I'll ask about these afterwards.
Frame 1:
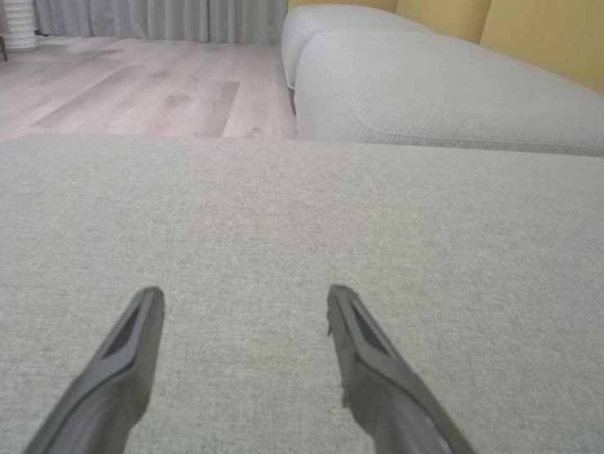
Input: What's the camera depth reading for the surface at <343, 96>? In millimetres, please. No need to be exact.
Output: Its depth is about 808 millimeters.
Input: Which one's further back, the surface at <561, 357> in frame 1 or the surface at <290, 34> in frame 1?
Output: The surface at <290, 34> in frame 1 is more distant.
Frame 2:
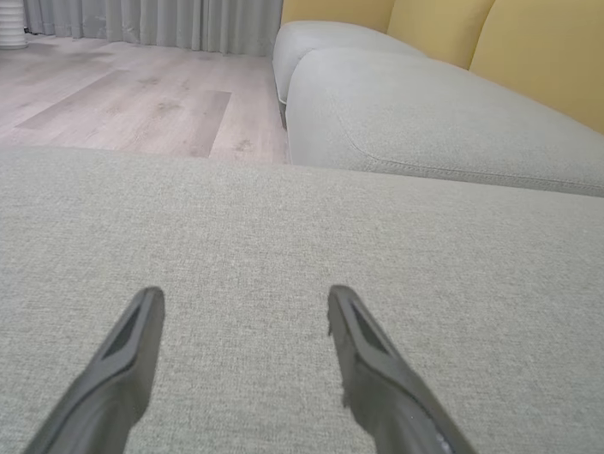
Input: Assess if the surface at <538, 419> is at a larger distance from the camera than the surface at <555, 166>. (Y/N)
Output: N
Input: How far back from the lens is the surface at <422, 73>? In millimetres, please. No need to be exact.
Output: It's roughly 1109 millimeters from the lens.
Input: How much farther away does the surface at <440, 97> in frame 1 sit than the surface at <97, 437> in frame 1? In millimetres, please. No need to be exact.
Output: The surface at <440, 97> in frame 1 is farther by 657 millimeters.
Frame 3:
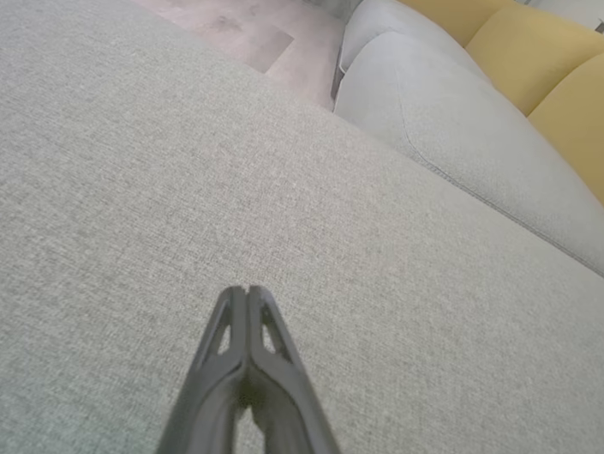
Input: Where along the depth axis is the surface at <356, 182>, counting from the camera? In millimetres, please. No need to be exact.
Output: Depth: 296 millimeters.
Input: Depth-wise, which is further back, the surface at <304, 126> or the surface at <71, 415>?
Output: The surface at <304, 126> is the farther one.
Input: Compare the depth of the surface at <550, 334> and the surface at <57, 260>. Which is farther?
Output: Looks like the surface at <550, 334>.
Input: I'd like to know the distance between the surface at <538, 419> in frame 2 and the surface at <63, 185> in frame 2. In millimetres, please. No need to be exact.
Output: Roughly 340 millimeters.
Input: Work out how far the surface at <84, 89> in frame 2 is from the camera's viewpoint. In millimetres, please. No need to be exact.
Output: The depth is 1983 millimeters.
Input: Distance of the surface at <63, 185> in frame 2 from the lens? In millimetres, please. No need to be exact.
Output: Approximately 317 millimeters.
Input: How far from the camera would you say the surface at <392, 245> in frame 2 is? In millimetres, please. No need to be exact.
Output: Approximately 291 millimeters.
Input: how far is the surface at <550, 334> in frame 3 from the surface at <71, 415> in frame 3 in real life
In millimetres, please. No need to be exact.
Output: That's roughly 275 millimeters.
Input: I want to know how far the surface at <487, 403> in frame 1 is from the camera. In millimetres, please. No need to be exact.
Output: It's 173 millimeters away.
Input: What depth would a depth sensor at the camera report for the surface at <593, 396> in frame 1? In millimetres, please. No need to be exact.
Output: Depth: 182 millimeters.
